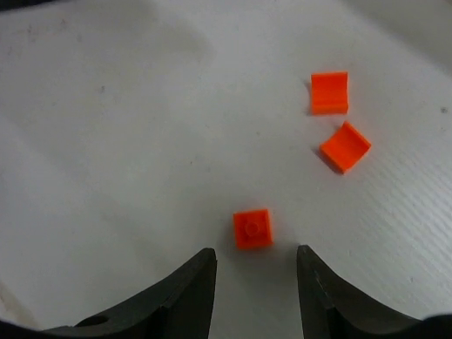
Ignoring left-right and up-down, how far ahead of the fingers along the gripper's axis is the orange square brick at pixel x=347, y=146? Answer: 35 millimetres.
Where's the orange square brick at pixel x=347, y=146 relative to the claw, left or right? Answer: Right.
